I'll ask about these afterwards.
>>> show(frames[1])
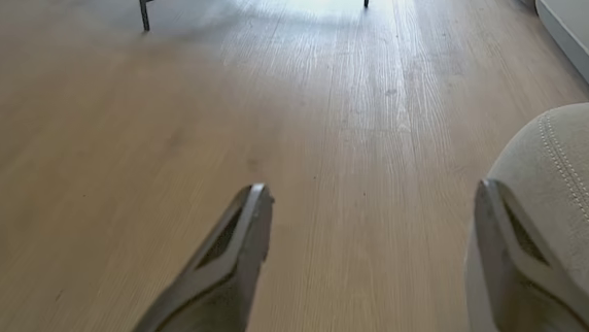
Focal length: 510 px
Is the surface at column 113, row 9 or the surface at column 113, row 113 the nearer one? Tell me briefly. The surface at column 113, row 113, I think.
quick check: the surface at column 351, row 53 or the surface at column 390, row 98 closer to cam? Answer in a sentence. The nearer one is the surface at column 390, row 98.
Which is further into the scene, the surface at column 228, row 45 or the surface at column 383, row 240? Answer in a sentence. The surface at column 228, row 45 is further away.
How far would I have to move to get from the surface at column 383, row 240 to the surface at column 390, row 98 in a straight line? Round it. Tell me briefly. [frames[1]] Roughly 0.5 m.
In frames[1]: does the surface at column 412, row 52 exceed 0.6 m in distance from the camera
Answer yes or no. Yes
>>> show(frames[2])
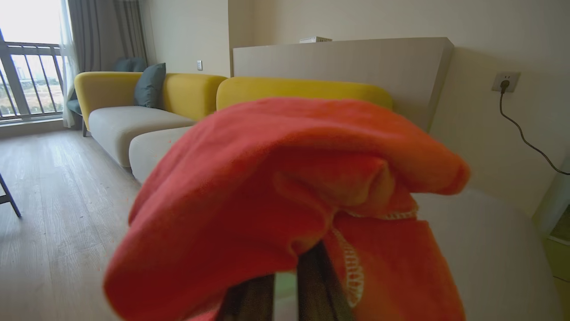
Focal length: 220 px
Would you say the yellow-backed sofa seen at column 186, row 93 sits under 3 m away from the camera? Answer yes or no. Yes
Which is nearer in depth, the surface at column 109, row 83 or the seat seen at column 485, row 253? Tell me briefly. Should be the seat seen at column 485, row 253.
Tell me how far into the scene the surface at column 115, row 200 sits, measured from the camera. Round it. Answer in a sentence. The depth is 1.2 m.
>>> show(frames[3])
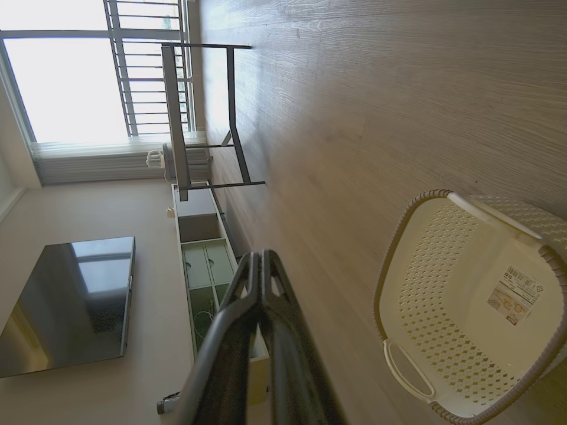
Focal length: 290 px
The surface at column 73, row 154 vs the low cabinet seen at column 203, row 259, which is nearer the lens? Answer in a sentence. The low cabinet seen at column 203, row 259 is nearer the lens.
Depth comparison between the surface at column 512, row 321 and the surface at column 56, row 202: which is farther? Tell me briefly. Looks like the surface at column 56, row 202.
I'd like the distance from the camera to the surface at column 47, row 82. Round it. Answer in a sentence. I'd say 3.1 m.
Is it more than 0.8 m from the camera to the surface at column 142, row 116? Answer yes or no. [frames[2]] Yes
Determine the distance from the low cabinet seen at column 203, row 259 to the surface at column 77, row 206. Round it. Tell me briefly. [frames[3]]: Just about 2.0 m.
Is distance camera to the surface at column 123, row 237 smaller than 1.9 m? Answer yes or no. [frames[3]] No
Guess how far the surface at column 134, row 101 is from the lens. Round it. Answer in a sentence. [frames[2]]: I'd estimate 2.2 m.
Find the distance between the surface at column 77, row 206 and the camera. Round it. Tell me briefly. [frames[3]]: Roughly 2.9 m from the viewpoint.
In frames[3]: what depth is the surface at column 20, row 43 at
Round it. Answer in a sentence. I'd say 2.9 m.
